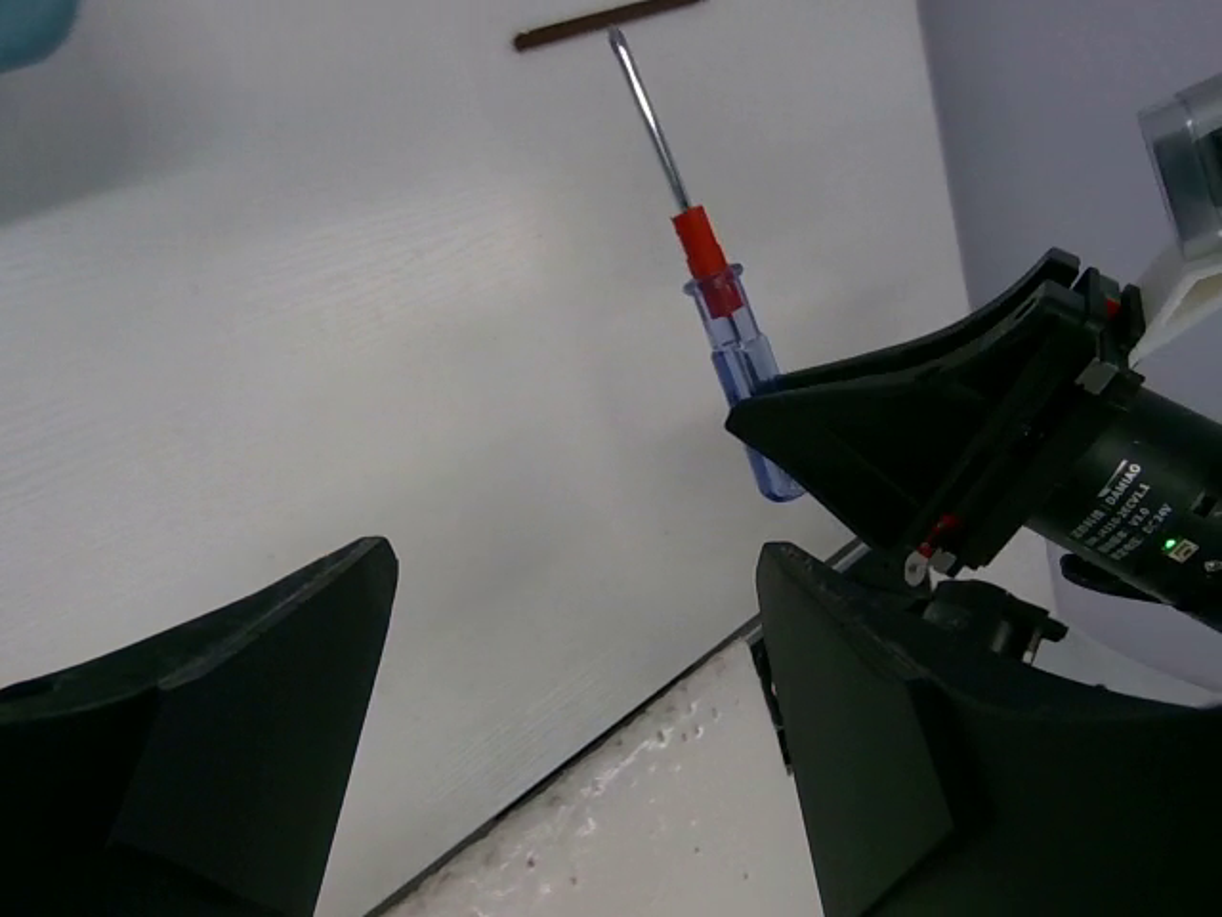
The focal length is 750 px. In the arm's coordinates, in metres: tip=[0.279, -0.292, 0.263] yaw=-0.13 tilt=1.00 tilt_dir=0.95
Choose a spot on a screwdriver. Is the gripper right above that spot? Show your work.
Screwdriver: pixel (745, 362)
Going straight down, the gripper lands at: (282, 487)
Error right in the picture ~ 0.122 m
Error up in the picture ~ 0.051 m
Picture right, in the arm's axes = (cos(yaw), sin(yaw)) = (cos(-0.13), sin(-0.13)) = (0.992, -0.130)
Picture up, in the arm's axes = (-sin(yaw), cos(yaw)) = (0.130, 0.992)
Move = error right * picture right + error up * picture up = 0.122 * (0.992, -0.130) + 0.051 * (0.130, 0.992) = (0.128, 0.035) m
Goal = tip + move = (0.279, -0.292) + (0.128, 0.035) = (0.407, -0.257) m
Length of the move = sqrt(0.128**2 + 0.035**2) = 0.133 m
Lined up (within 0.02 m)? 0.133 >= 0.02, so no
